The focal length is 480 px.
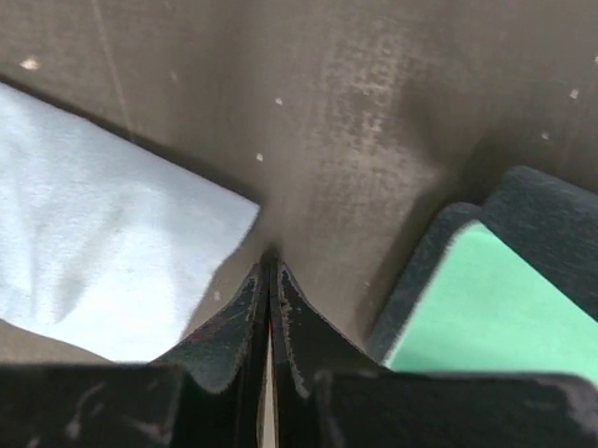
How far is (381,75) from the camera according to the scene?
130 millimetres

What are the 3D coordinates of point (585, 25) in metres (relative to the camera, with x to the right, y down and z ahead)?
(0.077, -0.054, 0.130)

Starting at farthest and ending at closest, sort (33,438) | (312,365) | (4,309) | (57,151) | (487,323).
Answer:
1. (487,323)
2. (4,309)
3. (57,151)
4. (312,365)
5. (33,438)

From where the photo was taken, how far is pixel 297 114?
132 millimetres

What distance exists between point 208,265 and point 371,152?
0.197 feet

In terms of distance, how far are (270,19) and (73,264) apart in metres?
0.092

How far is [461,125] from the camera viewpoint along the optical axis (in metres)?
0.138

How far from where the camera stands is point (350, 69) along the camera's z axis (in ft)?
0.421

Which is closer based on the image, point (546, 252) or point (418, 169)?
point (546, 252)

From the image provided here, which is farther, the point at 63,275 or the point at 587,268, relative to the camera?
the point at 63,275

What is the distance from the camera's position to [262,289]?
120 mm

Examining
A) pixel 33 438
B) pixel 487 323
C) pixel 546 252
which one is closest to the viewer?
pixel 33 438

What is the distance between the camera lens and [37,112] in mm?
123

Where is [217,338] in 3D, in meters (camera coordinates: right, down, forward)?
(-0.015, 0.021, 0.089)

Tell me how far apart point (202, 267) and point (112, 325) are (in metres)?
0.037

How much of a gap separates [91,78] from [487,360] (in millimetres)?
158

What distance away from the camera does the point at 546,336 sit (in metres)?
0.174

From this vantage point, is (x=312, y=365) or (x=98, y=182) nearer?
(x=312, y=365)

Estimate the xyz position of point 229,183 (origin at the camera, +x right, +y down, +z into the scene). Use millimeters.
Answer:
(-20, -12, 139)

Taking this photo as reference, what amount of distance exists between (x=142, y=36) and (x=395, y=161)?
0.252 feet

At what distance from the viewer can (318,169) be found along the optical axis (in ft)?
0.458

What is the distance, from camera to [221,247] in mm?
147

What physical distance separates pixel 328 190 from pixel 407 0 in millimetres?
55
